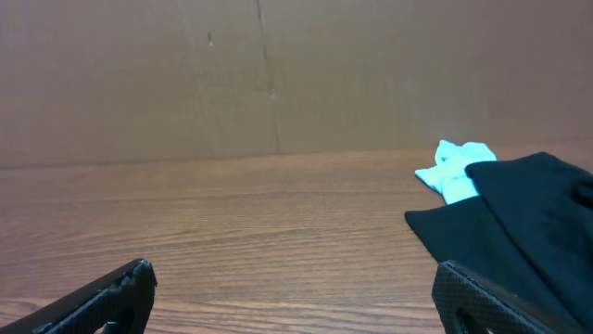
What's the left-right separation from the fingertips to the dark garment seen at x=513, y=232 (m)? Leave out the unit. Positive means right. 0.245
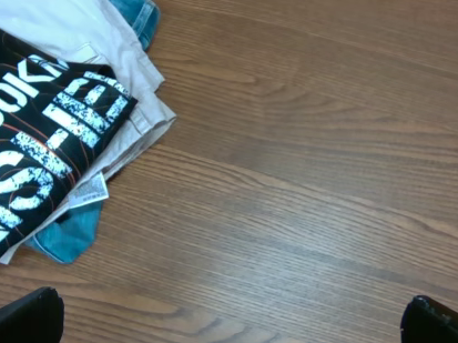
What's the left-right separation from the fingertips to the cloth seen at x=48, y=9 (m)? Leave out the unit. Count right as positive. -0.181
